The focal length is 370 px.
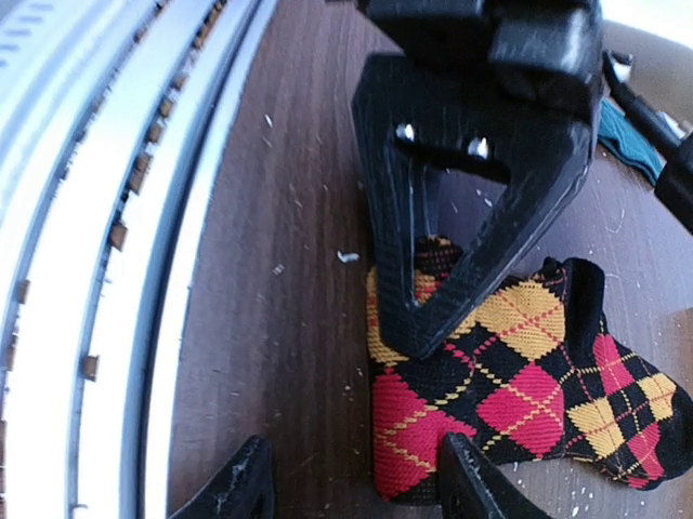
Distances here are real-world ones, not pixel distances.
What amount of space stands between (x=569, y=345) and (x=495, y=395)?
0.182 feet

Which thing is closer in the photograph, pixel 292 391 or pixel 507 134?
pixel 507 134

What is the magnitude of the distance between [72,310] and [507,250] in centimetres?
12.5

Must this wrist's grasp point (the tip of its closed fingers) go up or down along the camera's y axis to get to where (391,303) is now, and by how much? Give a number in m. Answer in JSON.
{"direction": "up", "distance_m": 0.041}

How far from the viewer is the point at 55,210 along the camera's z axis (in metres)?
0.096

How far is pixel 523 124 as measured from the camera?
0.074 metres

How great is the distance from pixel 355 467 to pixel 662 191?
126 millimetres

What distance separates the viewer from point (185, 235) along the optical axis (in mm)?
113

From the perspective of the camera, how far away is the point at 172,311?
4.07 inches

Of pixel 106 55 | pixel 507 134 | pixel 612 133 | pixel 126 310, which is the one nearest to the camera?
pixel 507 134

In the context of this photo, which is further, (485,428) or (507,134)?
(485,428)

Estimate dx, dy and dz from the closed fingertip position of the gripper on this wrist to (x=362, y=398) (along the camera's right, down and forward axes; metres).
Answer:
(0.002, -0.007, 0.025)

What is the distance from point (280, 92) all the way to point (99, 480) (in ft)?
0.532

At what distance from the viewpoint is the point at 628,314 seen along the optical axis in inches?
7.86

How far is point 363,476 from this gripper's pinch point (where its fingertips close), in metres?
0.024

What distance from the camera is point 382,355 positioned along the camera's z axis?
0.112 m

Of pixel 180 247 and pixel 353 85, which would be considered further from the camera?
pixel 353 85

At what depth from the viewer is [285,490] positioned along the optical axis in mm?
97

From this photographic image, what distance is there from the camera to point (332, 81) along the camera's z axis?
16.3 centimetres

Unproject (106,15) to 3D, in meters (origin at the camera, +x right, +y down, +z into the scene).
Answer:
(-0.122, -0.120, 0.127)

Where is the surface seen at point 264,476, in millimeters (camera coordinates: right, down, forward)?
(-24, 60, 87)

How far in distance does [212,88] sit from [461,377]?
14.8 cm

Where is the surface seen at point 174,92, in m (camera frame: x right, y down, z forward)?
(-0.074, -0.069, 0.132)

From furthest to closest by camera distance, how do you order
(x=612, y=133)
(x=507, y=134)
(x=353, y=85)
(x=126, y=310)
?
(x=612, y=133) > (x=353, y=85) > (x=126, y=310) > (x=507, y=134)

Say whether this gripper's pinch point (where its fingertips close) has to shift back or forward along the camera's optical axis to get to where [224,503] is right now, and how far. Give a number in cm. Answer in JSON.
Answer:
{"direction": "back", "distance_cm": 3.2}

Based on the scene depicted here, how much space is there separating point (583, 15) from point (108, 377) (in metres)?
0.144

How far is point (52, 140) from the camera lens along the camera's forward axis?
0.332 ft
